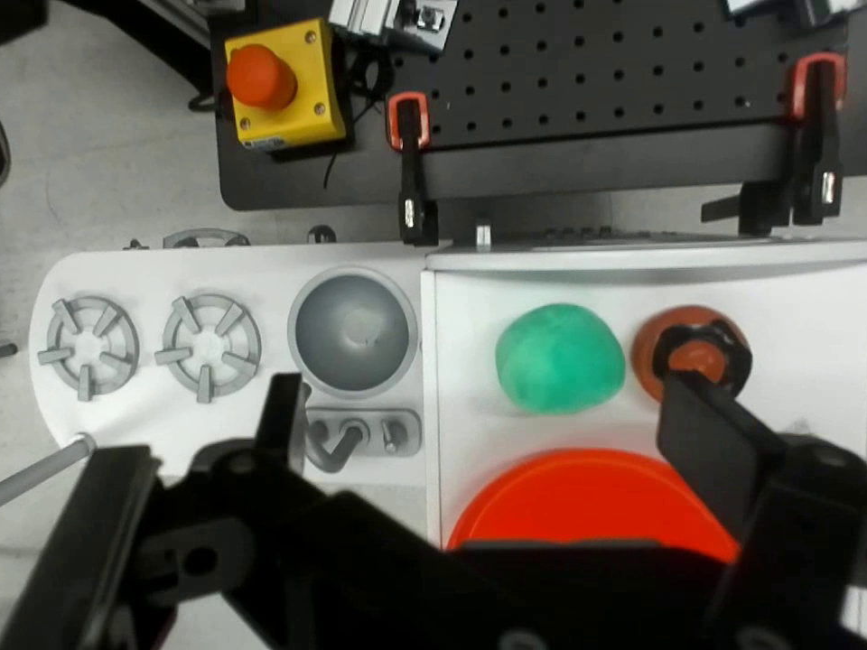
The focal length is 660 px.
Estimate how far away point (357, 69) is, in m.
0.503
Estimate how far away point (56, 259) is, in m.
1.404
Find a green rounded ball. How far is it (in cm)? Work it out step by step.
Location: (561, 366)
Edges: (499, 380), (616, 339)
Size in pixels = √((616 - 499)² + (380 - 339)²) = 124 px
Real size ≈ 6.5 cm
Depth = focal length · real size / size in pixels = 660 · 6.5 / 124 = 34.6 cm
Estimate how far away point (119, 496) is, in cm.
10.3
